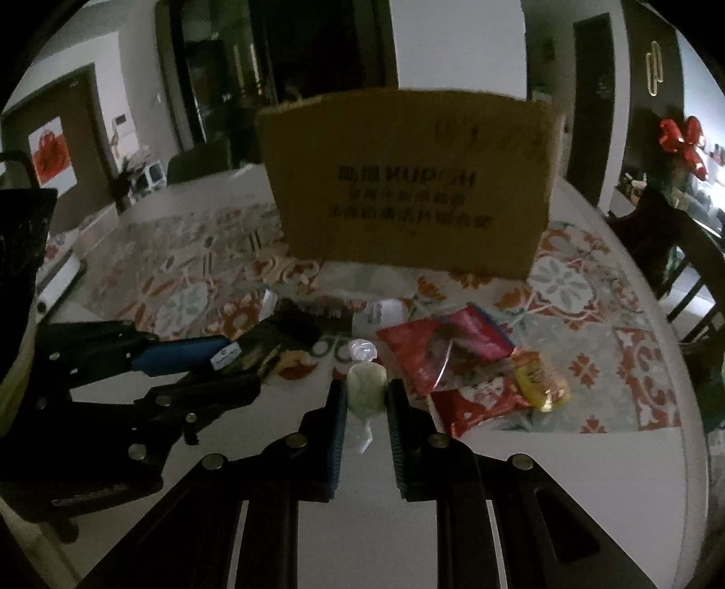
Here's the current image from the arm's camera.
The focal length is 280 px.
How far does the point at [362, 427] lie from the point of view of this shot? 0.142 metres
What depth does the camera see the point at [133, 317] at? 0.247 metres
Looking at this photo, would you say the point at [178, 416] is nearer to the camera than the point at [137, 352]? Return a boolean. true
